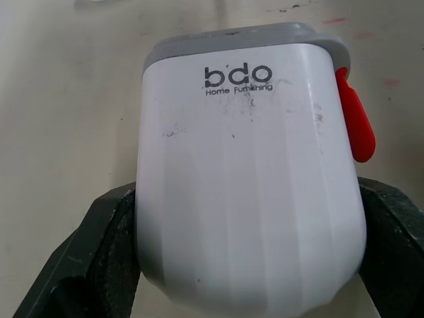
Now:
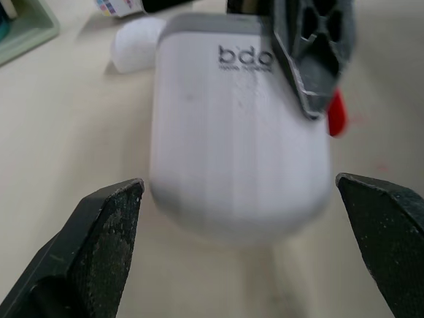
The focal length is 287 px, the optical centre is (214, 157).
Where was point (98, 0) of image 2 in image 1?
out of view
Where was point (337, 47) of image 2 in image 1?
moved
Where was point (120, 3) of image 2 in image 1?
out of view
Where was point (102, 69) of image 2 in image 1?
out of view
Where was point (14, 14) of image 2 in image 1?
out of view
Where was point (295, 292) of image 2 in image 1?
hidden
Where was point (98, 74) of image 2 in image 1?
[73, 3]
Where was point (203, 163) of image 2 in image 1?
moved
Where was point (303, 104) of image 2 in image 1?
moved
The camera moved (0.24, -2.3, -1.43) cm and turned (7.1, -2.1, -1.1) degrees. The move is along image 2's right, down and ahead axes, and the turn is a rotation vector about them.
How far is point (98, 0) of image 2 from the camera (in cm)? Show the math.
Same point in image 1: out of view, so can't triangulate
Depth ≈ 30.6 cm
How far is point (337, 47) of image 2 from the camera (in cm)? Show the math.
Same point in image 1: it moved, so can't triangulate
Depth ≈ 8.8 cm
